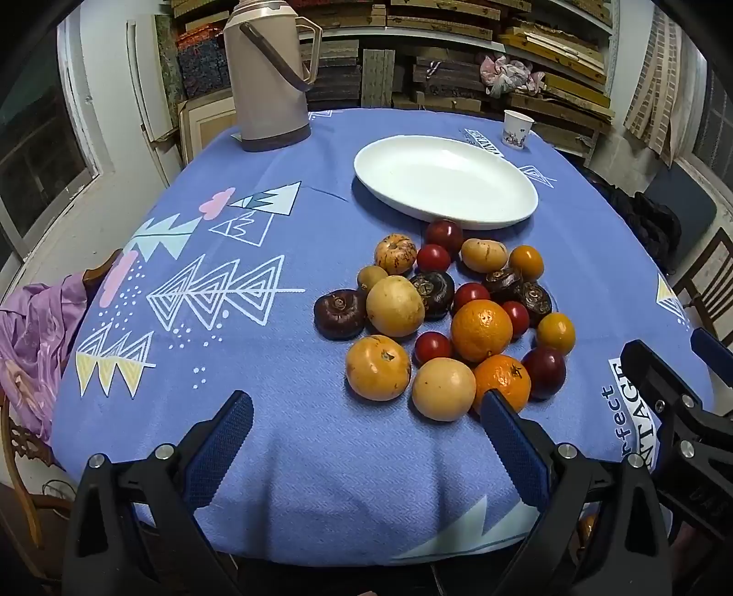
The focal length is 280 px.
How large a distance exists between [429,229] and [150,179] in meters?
1.569

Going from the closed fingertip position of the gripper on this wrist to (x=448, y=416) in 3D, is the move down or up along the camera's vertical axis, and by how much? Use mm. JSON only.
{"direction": "down", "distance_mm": 31}

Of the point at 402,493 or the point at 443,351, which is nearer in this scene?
the point at 402,493

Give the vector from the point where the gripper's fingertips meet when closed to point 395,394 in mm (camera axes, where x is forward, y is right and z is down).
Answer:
(47, 18, 19)

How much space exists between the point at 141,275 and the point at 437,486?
388 mm

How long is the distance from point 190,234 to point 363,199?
0.799ft

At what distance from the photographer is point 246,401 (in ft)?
0.347

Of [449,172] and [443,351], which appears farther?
[449,172]

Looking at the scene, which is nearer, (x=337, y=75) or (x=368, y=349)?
(x=368, y=349)

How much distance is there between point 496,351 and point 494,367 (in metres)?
0.020

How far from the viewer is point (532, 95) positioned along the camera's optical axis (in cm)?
94.5

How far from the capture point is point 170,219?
33.9cm

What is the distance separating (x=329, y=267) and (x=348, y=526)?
22.6cm

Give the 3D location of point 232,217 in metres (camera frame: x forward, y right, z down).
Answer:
(0.336, -0.185, -0.129)

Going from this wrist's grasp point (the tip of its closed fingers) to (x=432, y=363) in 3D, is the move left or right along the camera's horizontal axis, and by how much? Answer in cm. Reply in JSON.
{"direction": "right", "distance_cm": 4.2}

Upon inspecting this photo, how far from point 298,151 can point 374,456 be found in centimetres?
51.5

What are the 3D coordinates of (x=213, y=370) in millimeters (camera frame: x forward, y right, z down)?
(207, -129, 49)

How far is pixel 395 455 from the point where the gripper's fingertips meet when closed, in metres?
0.074

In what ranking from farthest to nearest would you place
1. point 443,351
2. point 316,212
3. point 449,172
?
point 449,172, point 316,212, point 443,351

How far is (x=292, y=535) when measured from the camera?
13.4 cm

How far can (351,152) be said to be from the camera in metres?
0.447

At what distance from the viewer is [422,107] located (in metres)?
1.178

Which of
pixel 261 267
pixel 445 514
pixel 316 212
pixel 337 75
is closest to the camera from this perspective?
pixel 445 514

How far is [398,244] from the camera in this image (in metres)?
0.250

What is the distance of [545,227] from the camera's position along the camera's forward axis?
0.322m

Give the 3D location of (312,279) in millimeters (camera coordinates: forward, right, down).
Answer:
(265, -53, -31)

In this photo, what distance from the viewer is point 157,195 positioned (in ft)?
3.686
